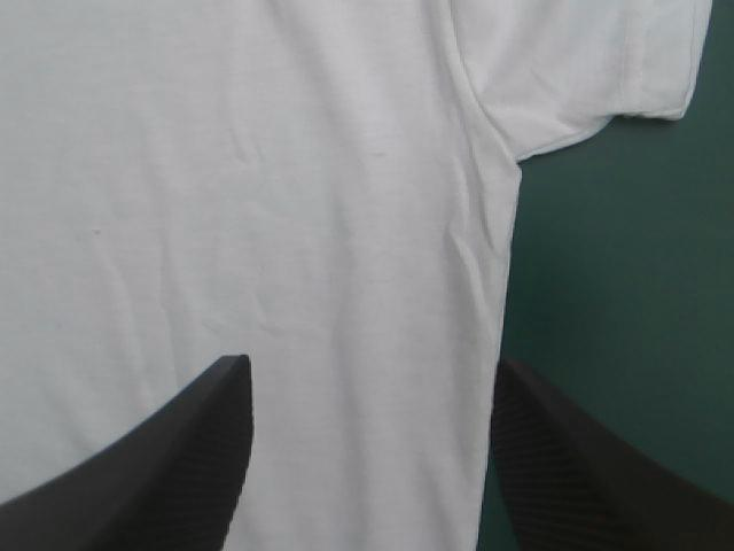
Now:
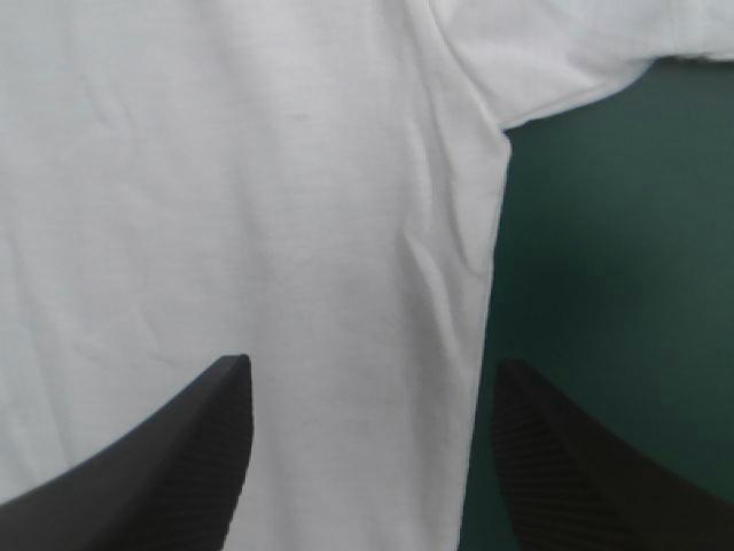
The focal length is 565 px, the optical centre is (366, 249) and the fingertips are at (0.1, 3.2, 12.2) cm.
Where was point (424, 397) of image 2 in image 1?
[463, 350]
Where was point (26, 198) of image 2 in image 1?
[178, 212]
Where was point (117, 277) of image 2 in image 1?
[240, 269]
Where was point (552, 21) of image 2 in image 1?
[546, 93]
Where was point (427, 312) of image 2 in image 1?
[465, 286]
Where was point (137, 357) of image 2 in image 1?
[248, 329]
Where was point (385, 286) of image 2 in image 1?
[436, 270]
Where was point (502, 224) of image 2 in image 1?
[517, 225]
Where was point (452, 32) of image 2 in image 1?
[483, 100]
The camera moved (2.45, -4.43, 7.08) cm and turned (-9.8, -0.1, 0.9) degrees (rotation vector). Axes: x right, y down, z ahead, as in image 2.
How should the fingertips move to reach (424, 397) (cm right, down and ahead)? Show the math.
Match in image 1: (463, 350)
Lens distortion: small
Corrected for the turn = (463, 350) rotated by (9.8, 0.1, -0.9) degrees = (463, 251)
Disparity in y = 251 - 397 = -146 px
Pixels from centre = 251 - 249 = 2 px
Depth = (focal length * move down - pixels from centre * move ahead) / disparity = (565 * (-4.43) - 2 * 7.08) / (-146) = (-2502.95 - 14.16) / (-146) = -2517.11 / (-146) = 17.2 cm
Right of the camera = (x - centre x) * depth / focal length = (424 - 366) * 17.2 / 565 = 1.8 cm
Down from the camera = (y - centre y) * depth / focal length = (397 - 249) * 17.2 / 565 = 4.5 cm
Offset = (right, down, depth) - fingertips = (1.8, 4.5, 17.2) - (0.1, 3.2, 12.2) = (1.7, 1.3, 5.0) cm
Between the fingers? no
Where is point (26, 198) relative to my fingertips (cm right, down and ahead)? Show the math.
Match in image 1: (178, 212)
Lens distortion: small
Corrected for the turn = (178, 212) rotated by (9.8, 0.1, -0.9) degrees = (173, 116)
Disparity in x = 173 - 26 = 147 px
Pixels from centre = 173 - 366 = -193 px
Depth = (focal length * move right - pixels from centre * move ahead) / disparity = (565 * 2.45 - (-193) * 7.08) / 147 = (1384.25 - (-1366.44)) / 147 = 2750.69 / 147 = 18.7 cm
Right of the camera: about -11.1 cm
Down from the camera: about -1.7 cm
Offset = (right, down, depth) - fingertips = (-11.1, -1.7, 18.7) - (0.1, 3.2, 12.2) = (-11.2, -4.9, 6.5) cm
Between the fingers? no
